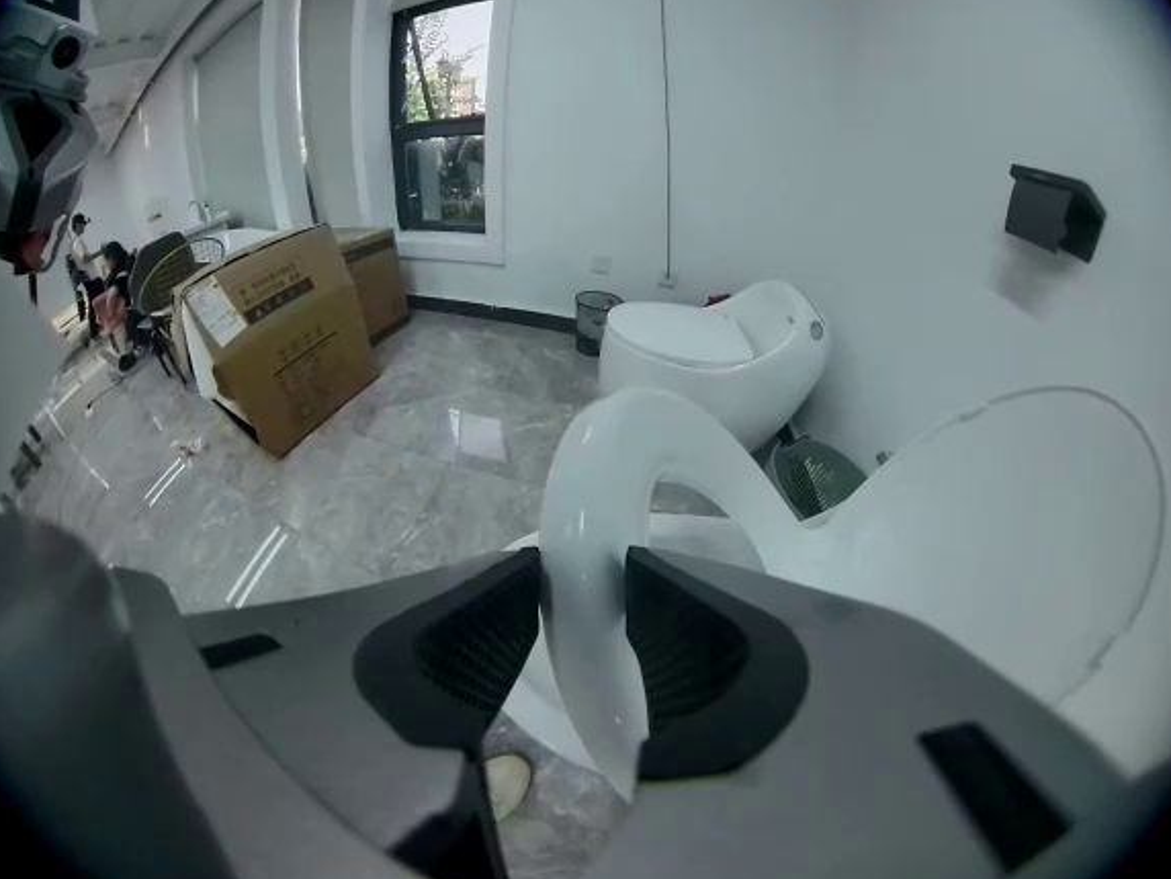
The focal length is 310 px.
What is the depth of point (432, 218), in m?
1.739
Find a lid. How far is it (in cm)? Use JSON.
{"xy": [686, 335], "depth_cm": 86.1}
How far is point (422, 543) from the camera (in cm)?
75.6
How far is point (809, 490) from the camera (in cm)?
85.8
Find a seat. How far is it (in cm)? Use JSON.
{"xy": [746, 357], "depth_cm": 78.2}
